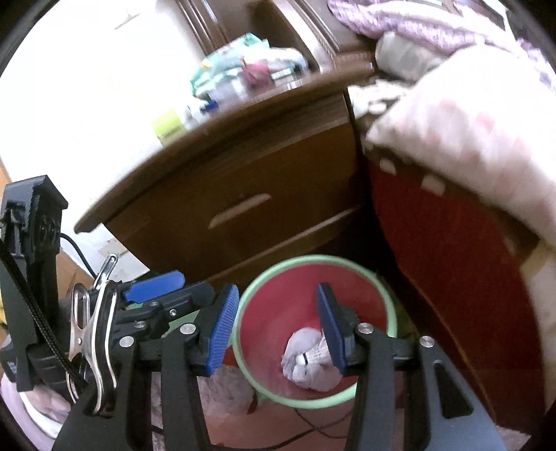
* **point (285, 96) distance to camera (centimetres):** 18.4
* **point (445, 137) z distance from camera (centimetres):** 11.0
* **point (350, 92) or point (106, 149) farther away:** point (106, 149)
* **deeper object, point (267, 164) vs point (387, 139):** point (267, 164)
